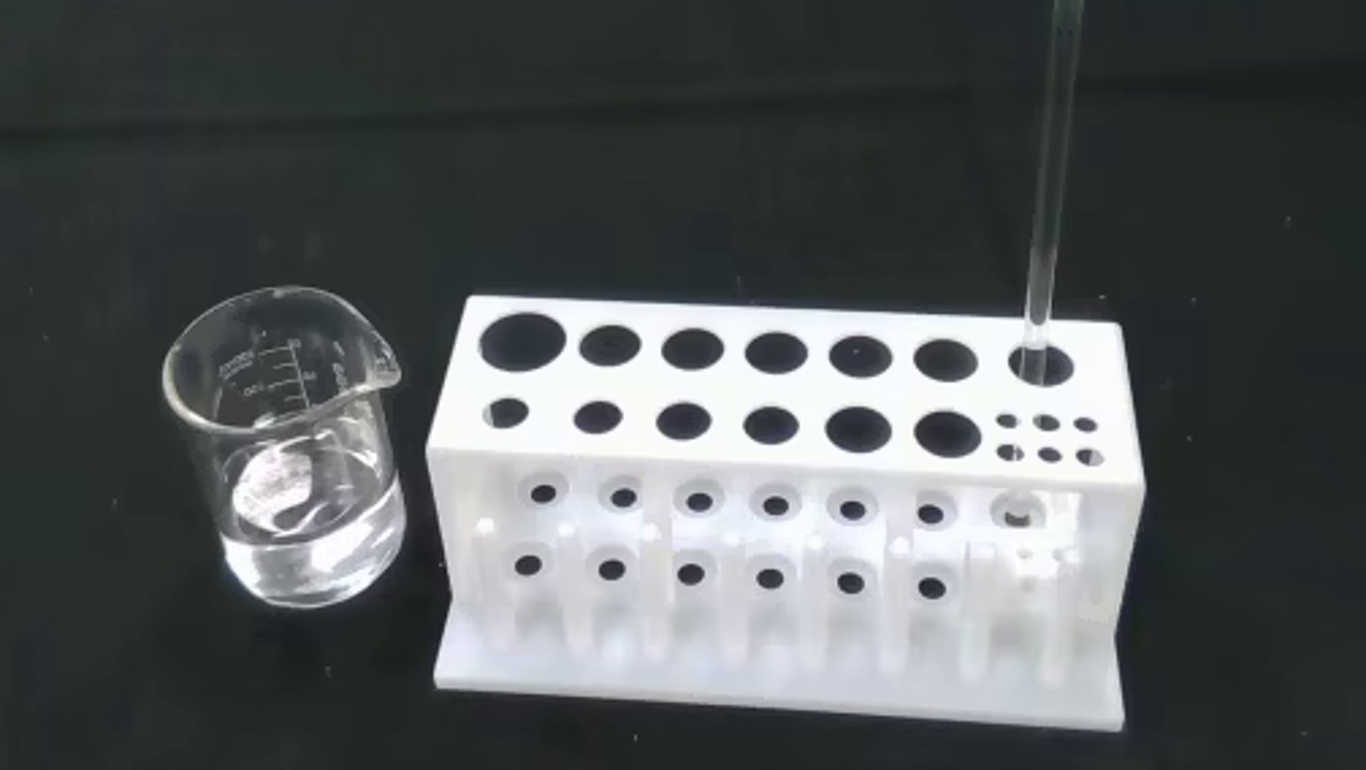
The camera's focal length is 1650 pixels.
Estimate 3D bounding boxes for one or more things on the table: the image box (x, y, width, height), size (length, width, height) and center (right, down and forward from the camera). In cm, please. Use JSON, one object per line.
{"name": "clear glass beaker", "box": [163, 287, 244, 320], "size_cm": [6.9, 6.4, 9.6], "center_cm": [-13.5, 2.4, 59.7]}

